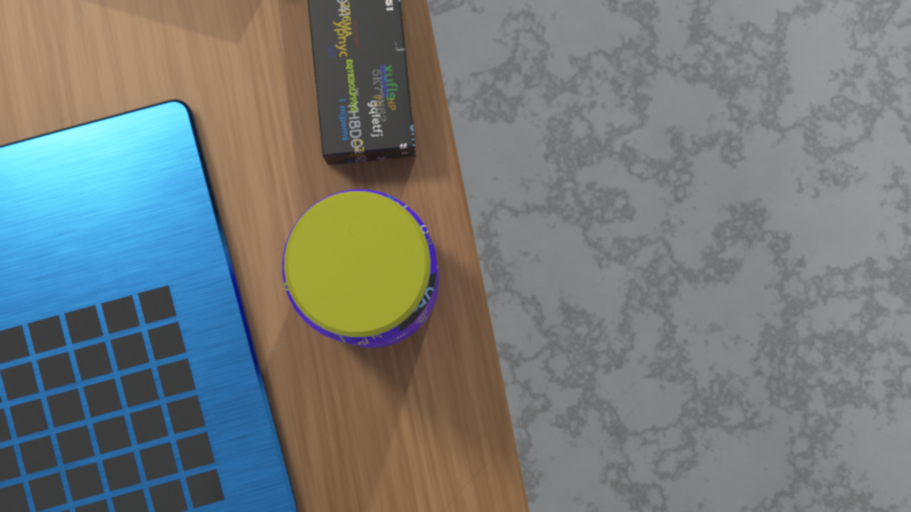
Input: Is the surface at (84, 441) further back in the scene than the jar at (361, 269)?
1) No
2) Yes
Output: 2) Yes
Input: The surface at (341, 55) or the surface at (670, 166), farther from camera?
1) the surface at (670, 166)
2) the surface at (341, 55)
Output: 1) the surface at (670, 166)
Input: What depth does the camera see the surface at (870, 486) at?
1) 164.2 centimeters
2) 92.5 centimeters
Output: 1) 164.2 centimeters
